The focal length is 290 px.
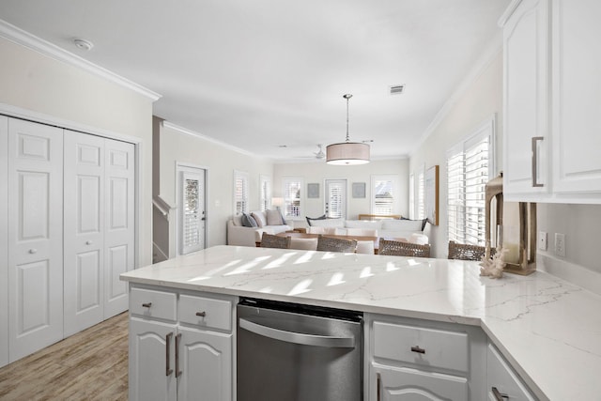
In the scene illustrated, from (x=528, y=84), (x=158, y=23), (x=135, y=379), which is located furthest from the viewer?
(x=158, y=23)

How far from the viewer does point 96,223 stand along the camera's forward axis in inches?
114

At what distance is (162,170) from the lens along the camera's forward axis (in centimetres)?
486

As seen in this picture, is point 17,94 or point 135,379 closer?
point 135,379

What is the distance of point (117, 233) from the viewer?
10.2 ft

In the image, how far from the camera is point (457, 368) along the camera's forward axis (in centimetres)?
106

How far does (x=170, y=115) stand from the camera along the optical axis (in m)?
4.48

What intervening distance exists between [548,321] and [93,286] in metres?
3.51

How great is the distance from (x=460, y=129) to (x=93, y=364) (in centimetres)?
417

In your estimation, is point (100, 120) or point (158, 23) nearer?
point (158, 23)

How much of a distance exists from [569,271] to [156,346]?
2.16 metres

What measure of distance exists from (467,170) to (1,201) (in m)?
4.12

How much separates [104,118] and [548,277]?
3.83m

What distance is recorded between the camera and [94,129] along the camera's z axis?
282cm

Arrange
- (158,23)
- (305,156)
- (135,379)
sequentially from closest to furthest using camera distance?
1. (135,379)
2. (158,23)
3. (305,156)

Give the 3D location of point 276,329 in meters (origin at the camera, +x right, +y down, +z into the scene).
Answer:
(-0.11, 0.57, 1.28)

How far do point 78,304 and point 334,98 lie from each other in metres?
3.55

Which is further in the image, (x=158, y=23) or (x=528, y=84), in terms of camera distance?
(x=158, y=23)

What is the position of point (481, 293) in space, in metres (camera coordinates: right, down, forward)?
(0.82, 0.42, 1.31)

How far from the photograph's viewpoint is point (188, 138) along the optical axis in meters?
5.48

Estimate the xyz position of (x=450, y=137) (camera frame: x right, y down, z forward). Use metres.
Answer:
(1.93, -0.81, 3.72)

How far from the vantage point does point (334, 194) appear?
29.6 ft

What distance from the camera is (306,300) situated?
1249mm
